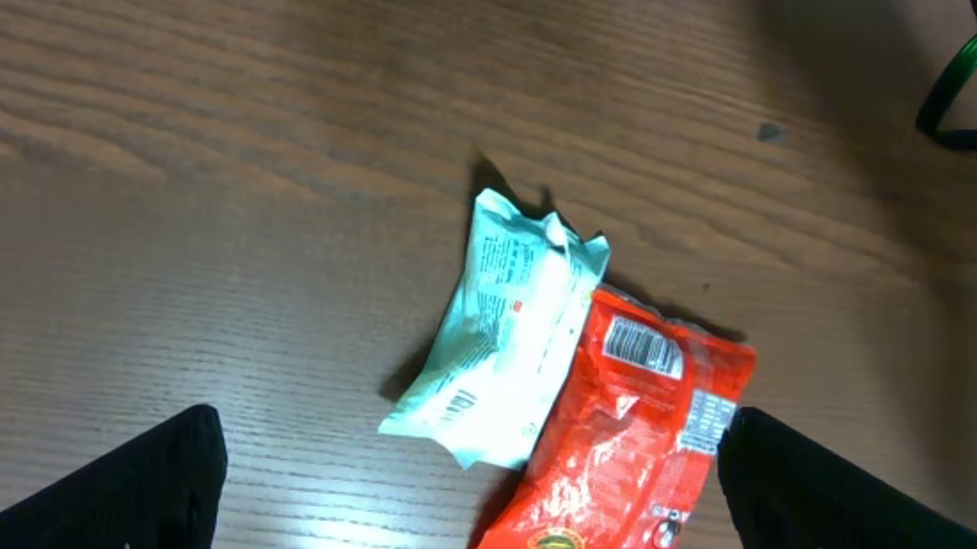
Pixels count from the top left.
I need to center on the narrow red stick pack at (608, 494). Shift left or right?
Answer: right
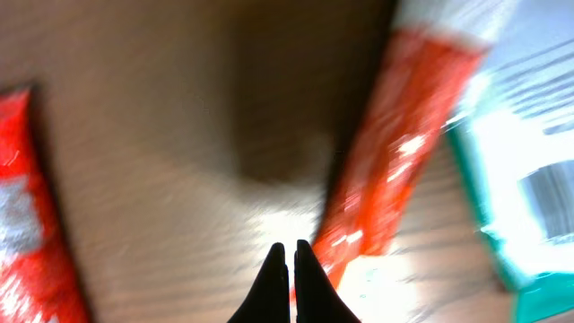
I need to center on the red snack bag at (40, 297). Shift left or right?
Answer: left
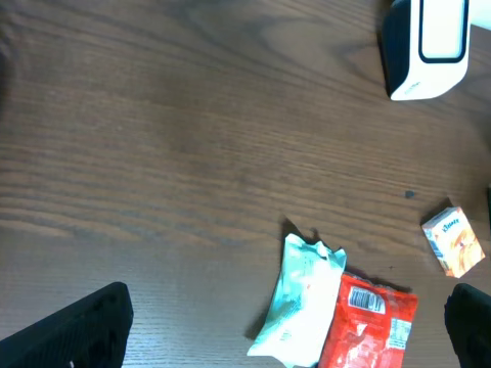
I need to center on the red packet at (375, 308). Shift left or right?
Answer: right
